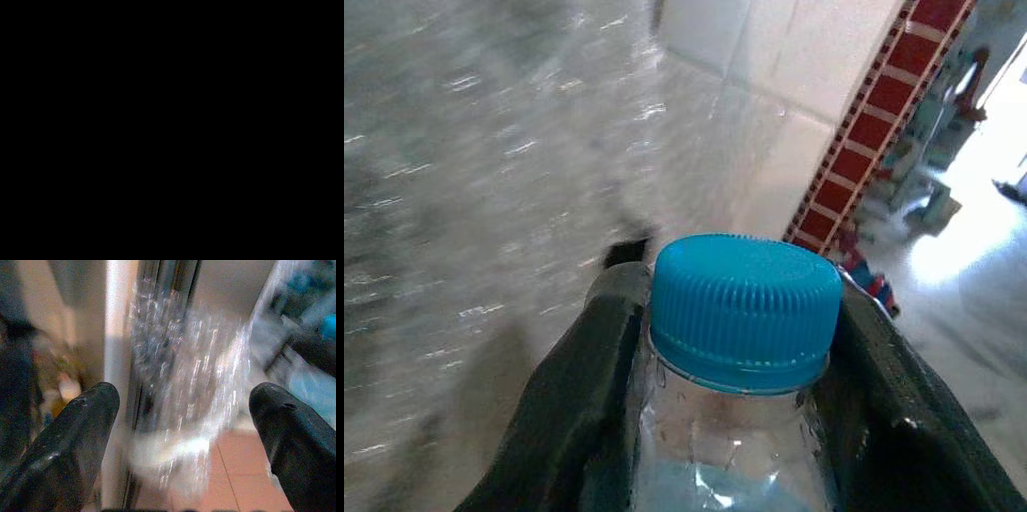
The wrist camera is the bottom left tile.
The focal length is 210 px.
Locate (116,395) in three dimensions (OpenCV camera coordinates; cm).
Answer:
(-2.6, 0.5, 10.3)

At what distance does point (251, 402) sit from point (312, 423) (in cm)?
3.7

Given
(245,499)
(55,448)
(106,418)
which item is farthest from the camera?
(245,499)

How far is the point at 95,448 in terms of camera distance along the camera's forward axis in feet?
0.26

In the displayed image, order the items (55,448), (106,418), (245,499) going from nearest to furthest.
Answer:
1. (55,448)
2. (106,418)
3. (245,499)

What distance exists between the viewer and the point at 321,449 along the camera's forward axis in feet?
0.20

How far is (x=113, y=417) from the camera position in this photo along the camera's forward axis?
102 mm

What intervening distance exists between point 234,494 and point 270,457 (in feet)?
3.04

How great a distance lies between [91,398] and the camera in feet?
0.26

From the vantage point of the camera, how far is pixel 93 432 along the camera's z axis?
75 mm

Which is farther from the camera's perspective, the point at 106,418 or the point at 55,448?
the point at 106,418

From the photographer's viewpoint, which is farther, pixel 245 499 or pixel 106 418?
pixel 245 499

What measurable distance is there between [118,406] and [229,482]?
0.93 m

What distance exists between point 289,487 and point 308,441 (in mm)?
20

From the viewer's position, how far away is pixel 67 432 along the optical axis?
0.06 m

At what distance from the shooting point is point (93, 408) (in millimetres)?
75

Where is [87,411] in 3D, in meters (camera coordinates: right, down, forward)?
(-0.027, 0.009, 0.072)

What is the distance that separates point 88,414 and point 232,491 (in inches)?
37.78

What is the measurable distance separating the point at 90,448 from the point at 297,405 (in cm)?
7.5

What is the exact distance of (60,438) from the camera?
61 mm

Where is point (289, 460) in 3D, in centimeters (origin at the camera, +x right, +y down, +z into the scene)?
(4.0, 2.5, 7.2)

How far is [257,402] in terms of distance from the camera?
9.6 cm
